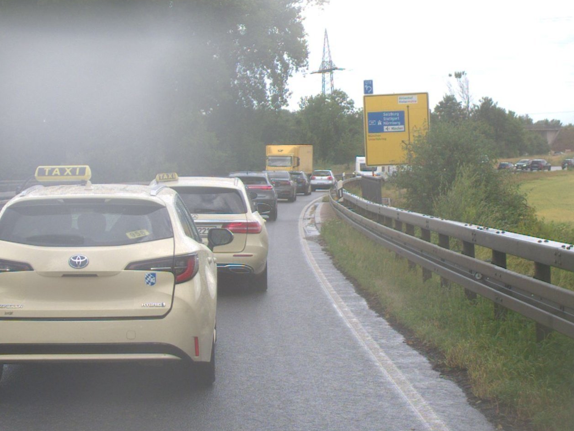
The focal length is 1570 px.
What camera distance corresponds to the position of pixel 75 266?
33.1ft

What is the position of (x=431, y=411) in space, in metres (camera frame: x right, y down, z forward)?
(0.95, 1.27, 10.28)

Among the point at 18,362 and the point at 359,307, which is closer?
the point at 18,362

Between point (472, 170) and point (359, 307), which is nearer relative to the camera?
point (359, 307)

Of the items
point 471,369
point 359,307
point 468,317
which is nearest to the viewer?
point 471,369

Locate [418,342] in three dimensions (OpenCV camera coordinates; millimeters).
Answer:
(1213, 1161, 14483)

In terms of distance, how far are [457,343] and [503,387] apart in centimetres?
241

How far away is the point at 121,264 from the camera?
33.3 feet

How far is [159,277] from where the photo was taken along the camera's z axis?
1005 cm

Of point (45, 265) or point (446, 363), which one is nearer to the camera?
point (45, 265)

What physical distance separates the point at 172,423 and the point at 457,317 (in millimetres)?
5953

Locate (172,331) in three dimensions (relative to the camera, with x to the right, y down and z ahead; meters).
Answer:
(-0.74, 0.75, 10.12)

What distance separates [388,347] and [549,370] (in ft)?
9.36

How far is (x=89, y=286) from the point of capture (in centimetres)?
1013

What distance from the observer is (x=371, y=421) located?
9923 millimetres

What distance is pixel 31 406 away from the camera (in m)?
10.3

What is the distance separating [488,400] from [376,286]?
33.0 ft

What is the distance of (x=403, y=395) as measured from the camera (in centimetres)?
1099

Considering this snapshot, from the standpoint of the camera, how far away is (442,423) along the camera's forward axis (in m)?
9.77

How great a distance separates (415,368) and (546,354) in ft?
3.57

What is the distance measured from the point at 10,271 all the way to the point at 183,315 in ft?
3.84

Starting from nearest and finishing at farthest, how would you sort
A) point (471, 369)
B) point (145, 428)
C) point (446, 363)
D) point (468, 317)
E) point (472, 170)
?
1. point (145, 428)
2. point (471, 369)
3. point (446, 363)
4. point (468, 317)
5. point (472, 170)

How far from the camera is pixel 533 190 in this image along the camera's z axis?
39.0m
